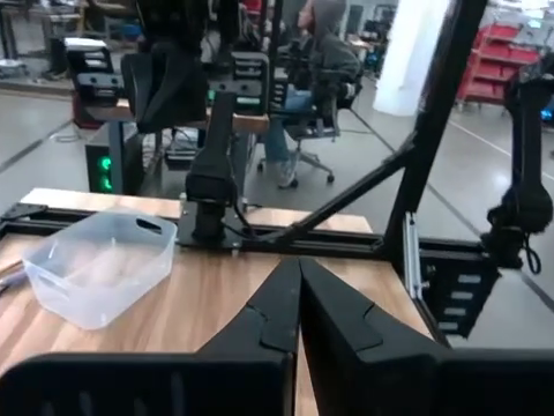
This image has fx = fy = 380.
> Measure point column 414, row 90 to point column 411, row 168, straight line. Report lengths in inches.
That's roughly 185.8 in.
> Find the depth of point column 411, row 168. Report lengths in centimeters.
The camera is 66.1 cm from point column 411, row 168.
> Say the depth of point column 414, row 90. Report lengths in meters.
Around 4.880 m.
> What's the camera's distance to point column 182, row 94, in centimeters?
It's about 32.7 cm away.
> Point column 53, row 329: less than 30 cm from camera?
No.
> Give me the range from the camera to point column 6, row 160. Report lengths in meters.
Roughly 2.903 m.
